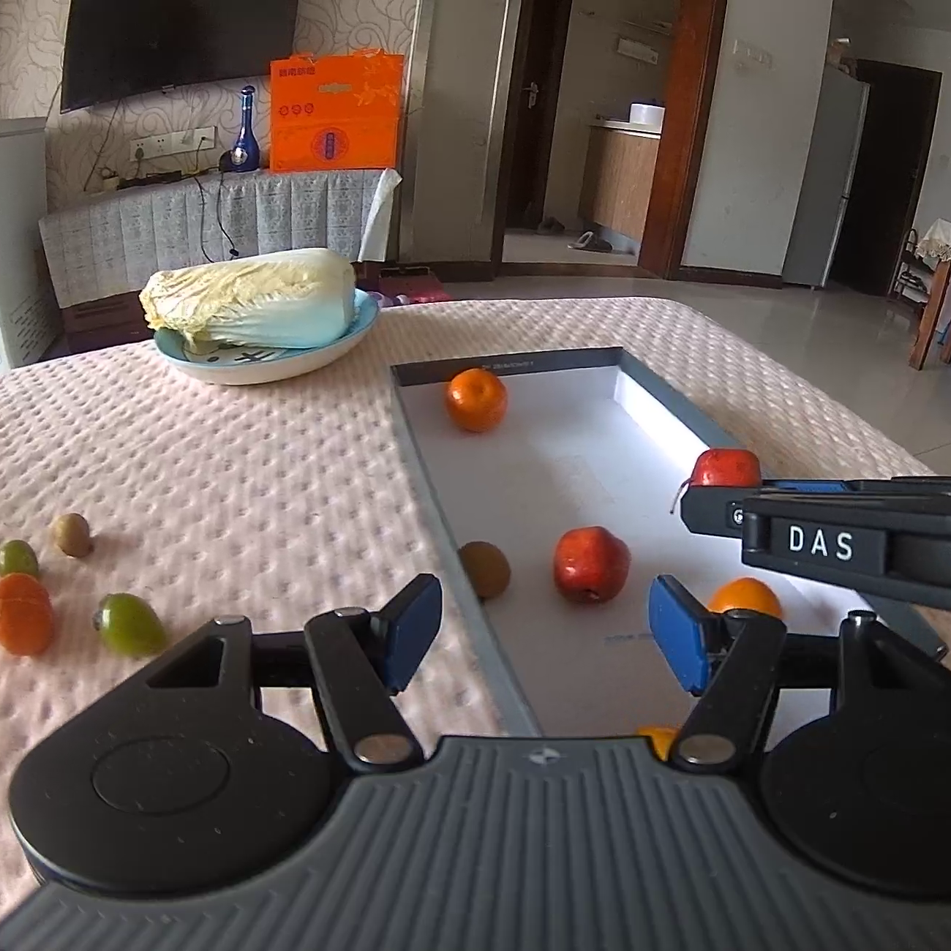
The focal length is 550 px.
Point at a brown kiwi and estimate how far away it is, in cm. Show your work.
Position in the image: (489, 569)
Endpoints: (475, 540), (499, 595)
Apparent size = √((499 - 475)² + (595 - 540)²) = 60 px
Physical size ≈ 2.6 cm
Depth = focal length × physical size / apparent size = 550 × 2.6 / 60 = 23.8 cm
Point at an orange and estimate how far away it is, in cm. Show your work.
Position in the image: (476, 394)
Endpoints: (476, 368), (476, 432)
Apparent size = 432 - 368 = 64 px
Physical size ≈ 4.1 cm
Depth = focal length × physical size / apparent size = 550 × 4.1 / 64 = 35.2 cm
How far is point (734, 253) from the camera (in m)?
2.752
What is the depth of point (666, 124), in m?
2.355
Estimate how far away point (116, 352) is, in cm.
39.9
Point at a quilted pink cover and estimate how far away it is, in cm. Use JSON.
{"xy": [265, 503], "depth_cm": 27.3}
